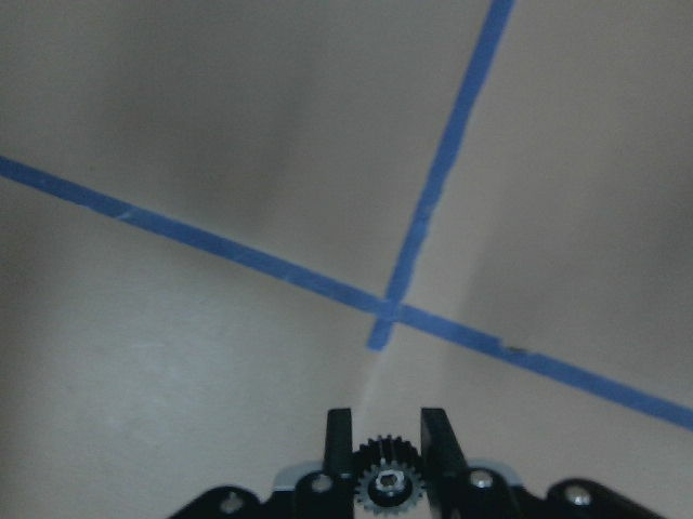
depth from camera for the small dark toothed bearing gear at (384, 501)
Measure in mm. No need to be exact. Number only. 130
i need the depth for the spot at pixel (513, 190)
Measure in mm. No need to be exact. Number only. 235
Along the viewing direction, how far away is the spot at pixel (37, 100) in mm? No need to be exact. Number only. 254
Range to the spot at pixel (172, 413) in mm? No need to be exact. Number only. 259
